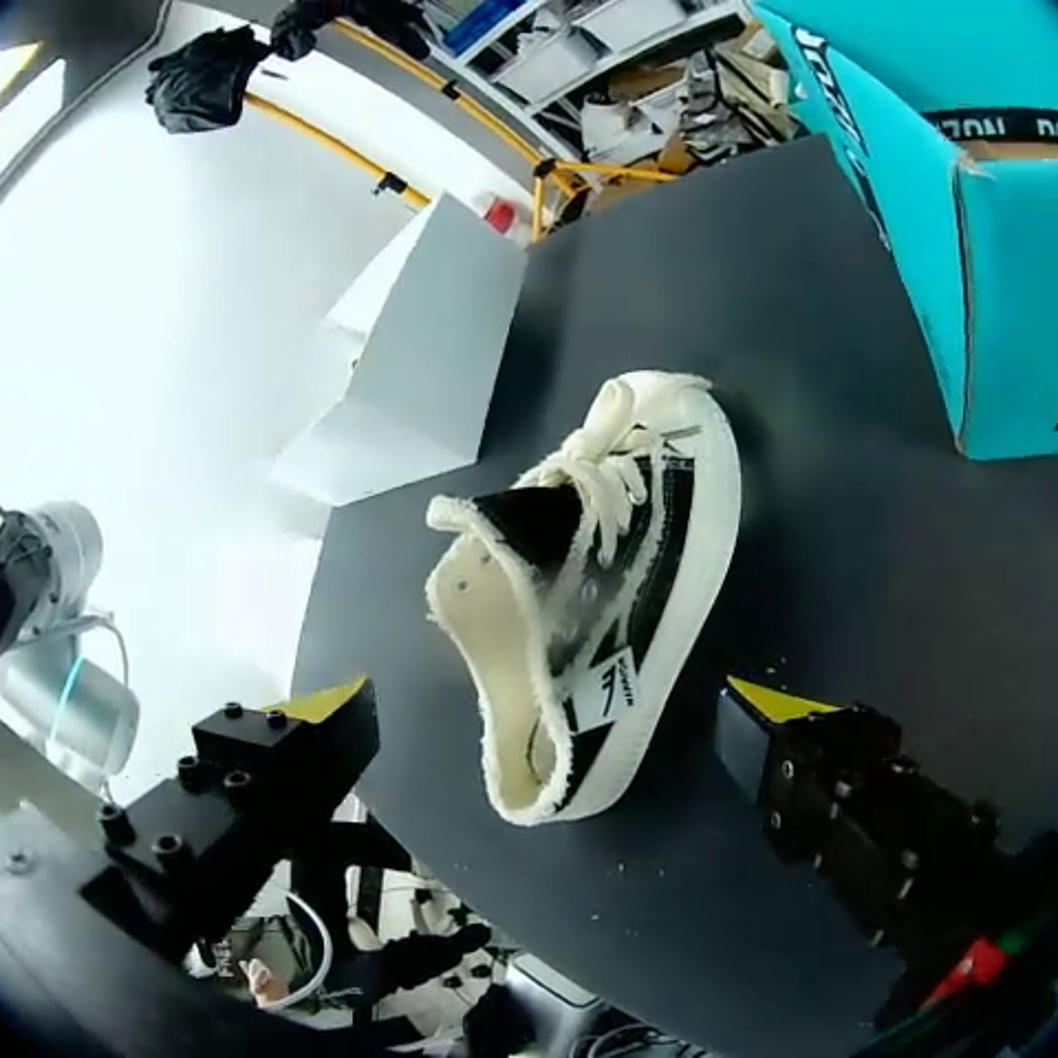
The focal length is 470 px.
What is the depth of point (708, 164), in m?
1.252
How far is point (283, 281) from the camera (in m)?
1.278
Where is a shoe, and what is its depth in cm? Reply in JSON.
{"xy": [576, 585], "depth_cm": 17.8}
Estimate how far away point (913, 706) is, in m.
0.140
